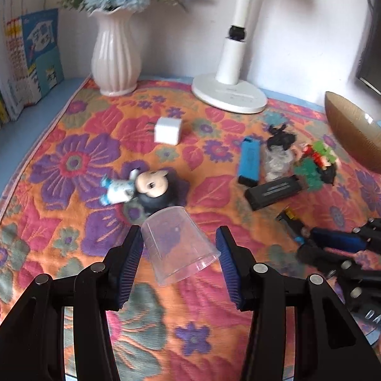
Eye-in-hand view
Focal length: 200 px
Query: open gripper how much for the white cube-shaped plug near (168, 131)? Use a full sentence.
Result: In reality, the white cube-shaped plug near (168, 131) is 3.3cm wide.
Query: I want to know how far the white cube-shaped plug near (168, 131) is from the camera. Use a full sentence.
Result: Along the camera's viewing axis, the white cube-shaped plug near (168, 131) is 23.0cm out.
